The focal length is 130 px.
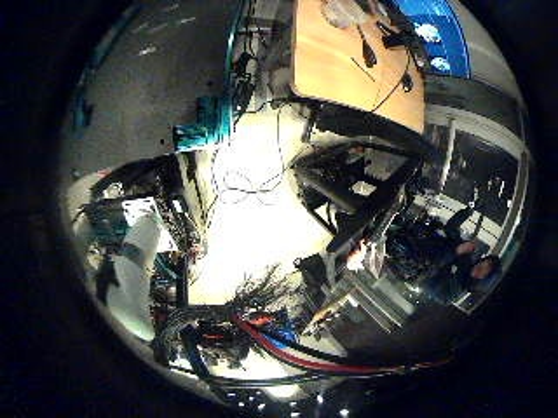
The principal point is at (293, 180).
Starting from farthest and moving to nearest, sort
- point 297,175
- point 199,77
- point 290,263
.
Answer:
1. point 290,263
2. point 297,175
3. point 199,77

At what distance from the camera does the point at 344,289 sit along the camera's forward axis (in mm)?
2116

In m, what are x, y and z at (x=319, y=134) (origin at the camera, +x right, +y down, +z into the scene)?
(0.232, -0.417, 1.263)

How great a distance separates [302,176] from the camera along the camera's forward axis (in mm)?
931

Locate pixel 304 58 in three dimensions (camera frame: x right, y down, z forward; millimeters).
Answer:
(17, -273, 234)

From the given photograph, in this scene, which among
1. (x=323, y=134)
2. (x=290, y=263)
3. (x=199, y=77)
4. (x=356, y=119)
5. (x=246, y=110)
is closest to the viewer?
(x=199, y=77)

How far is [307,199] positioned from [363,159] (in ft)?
2.686

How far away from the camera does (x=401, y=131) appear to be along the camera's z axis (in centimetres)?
35.5

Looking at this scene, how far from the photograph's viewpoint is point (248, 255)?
4.451 feet

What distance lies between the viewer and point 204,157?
2.807ft

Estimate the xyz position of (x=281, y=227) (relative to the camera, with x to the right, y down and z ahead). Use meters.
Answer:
(-0.175, 0.589, 1.453)

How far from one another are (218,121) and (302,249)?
6.564 ft

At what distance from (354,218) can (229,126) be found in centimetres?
52.4

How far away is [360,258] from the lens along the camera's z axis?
48.9 cm

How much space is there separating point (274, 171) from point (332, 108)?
2.698 feet

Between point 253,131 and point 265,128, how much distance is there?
105 millimetres

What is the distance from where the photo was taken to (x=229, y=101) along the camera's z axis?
20.4cm

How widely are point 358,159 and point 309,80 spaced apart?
1.238m

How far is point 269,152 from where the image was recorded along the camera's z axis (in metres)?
1.092

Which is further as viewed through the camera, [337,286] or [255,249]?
[337,286]

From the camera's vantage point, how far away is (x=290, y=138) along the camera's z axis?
1.139 metres

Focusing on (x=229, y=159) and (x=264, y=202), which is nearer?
(x=229, y=159)

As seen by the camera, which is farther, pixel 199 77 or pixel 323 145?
pixel 323 145
